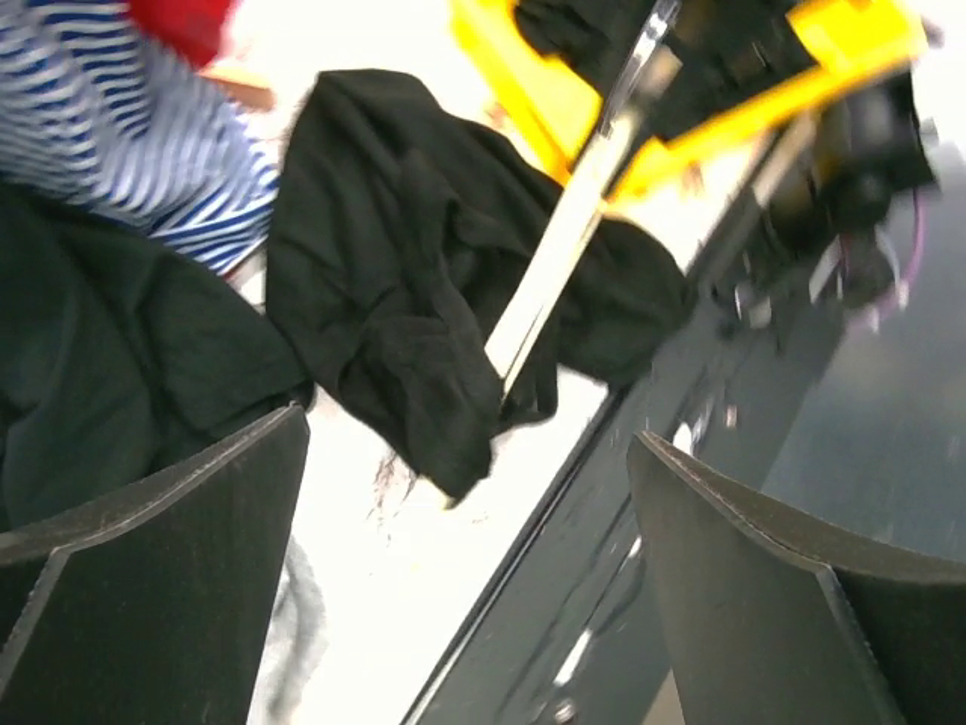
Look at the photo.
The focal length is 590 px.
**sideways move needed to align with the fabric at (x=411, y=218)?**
43mm left

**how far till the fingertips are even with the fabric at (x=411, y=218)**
roughly 243mm

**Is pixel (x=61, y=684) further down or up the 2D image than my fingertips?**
down

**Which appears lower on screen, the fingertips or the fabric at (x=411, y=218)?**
the fingertips

